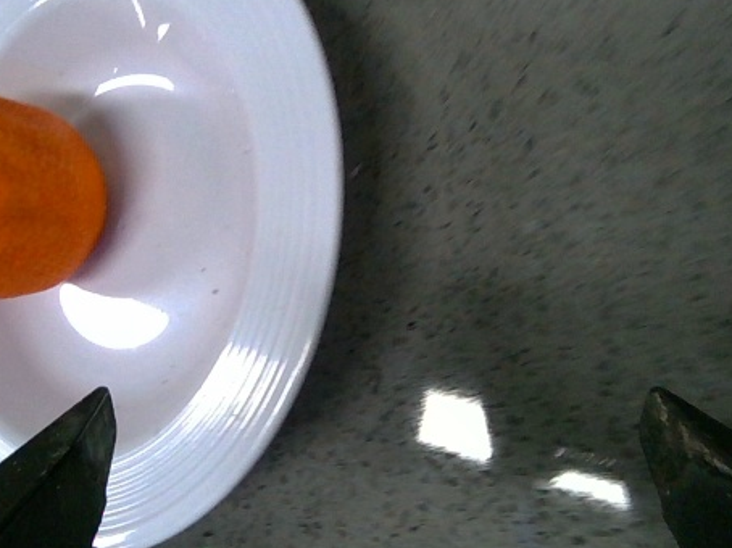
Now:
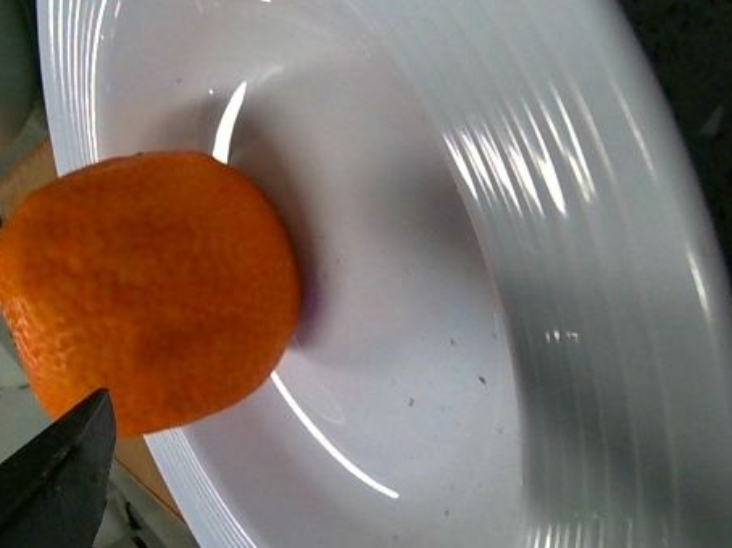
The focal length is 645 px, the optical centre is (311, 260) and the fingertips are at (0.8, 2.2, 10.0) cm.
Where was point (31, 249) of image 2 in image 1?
out of view
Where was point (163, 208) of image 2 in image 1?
[45, 135]
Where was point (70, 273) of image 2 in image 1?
out of view
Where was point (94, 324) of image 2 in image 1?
out of view
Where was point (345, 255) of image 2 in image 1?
[145, 214]
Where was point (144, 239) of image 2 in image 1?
[30, 146]
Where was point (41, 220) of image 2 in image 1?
out of view
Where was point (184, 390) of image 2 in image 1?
[12, 256]
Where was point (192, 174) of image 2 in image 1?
[62, 126]
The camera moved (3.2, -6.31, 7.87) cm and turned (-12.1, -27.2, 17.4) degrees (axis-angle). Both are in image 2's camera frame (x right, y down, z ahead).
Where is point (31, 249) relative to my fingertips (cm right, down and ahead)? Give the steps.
Match in image 1: out of view, so can't triangulate
Depth ≈ 13.6 cm
Right of the camera = (x − centre x) × depth ÷ focal length = (31 − 311) × 13.6 ÷ 645 = -5.9 cm
Down from the camera = (y − centre y) × depth ÷ focal length = (249 − 260) × 13.6 ÷ 645 = -0.2 cm
Offset = (right, down, depth) − fingertips = (-5.9, -0.2, 13.6) − (0.8, 2.2, 10.0) = (-6.7, -2.4, 3.6) cm
Would the fingertips close on that exact spot? no
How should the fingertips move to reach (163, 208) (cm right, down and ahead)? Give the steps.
Match in image 1: (45, 135)
Lens distortion: small
With the camera's turn undone = (45, 135) rotated by (12.1, 27.2, -17.4) degrees = (312, 42)
Parallax in y = 42 − 208 = -166 px
Pixels from centre = 42 − 260 = -218 px
Depth = (focal length × move down − pixels from centre × move ahead) ÷ parallax = (645 × (-6.31) − (-218) × 7.87) ÷ (-166) = (-4069.95 − (-1715.66)) ÷ (-166) = -2354.29 ÷ (-166) = 14.2 cm
Right of the camera = (x − centre x) × depth ÷ focal length = (163 − 311) × 14.2 ÷ 645 = -3.3 cm
Down from the camera = (y − centre y) × depth ÷ focal length = (208 − 260) × 14.2 ÷ 645 = -1.1 cm
Offset = (right, down, depth) − fingertips = (-3.3, -1.1, 14.2) − (0.8, 2.2, 10.0) = (-4.1, -3.3, 4.2) cm
Would the fingertips close on that exact spot? no
